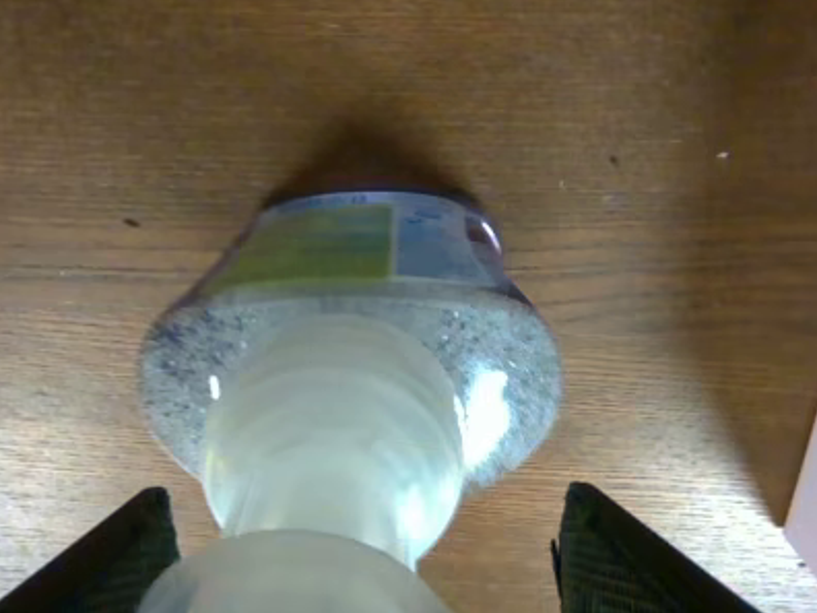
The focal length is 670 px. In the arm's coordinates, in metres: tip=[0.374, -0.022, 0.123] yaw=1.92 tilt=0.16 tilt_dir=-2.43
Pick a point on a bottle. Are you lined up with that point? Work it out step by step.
Bottle: pixel (353, 358)
Where the gripper would land: (371, 472)
Error right in the image ~ -0.004 m
Error up in the image ~ 0.011 m
Image right, in the arm's axes = (cos(yaw), sin(yaw)) = (cos(1.92), sin(1.92)) = (-0.342, 0.940)
Image up, in the arm's axes = (-sin(yaw), cos(yaw)) = (-0.940, -0.342)
Move = error right * image right + error up * image up = -0.004 * (-0.342, 0.940) + 0.011 * (-0.940, -0.342) = (-0.009, -0.008) m
Goal = tip + move = (0.374, -0.022) + (-0.009, -0.008) = (0.365, -0.030) m
Distance to move = sqrt((-0.009)**2 + (-0.008)**2) = 0.012 m
Lined up (within 0.02 m)? 0.012 < 0.02, so yes
